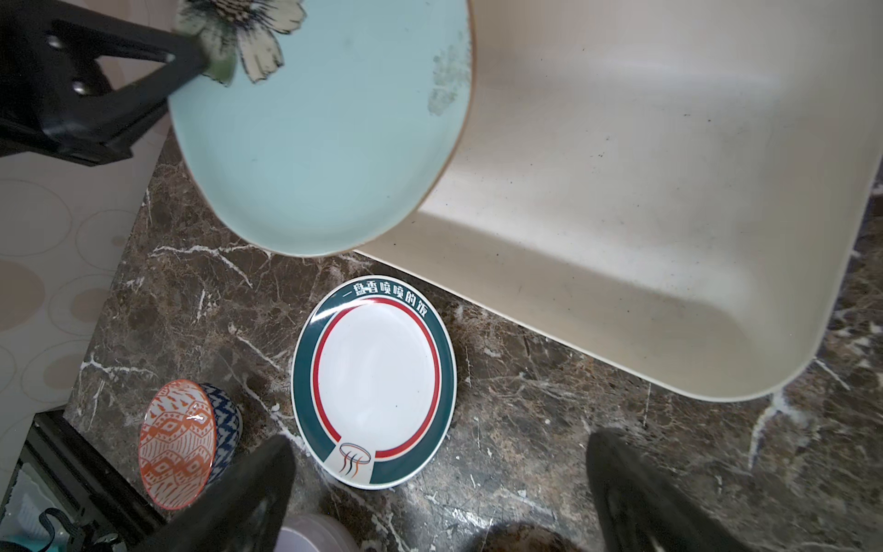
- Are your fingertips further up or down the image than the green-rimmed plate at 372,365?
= down
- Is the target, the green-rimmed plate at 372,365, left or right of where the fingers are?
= left
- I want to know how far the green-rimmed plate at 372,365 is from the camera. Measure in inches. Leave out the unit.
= 12.2
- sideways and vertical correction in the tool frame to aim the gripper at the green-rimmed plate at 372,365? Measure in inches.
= left by 2.6, down by 5.1
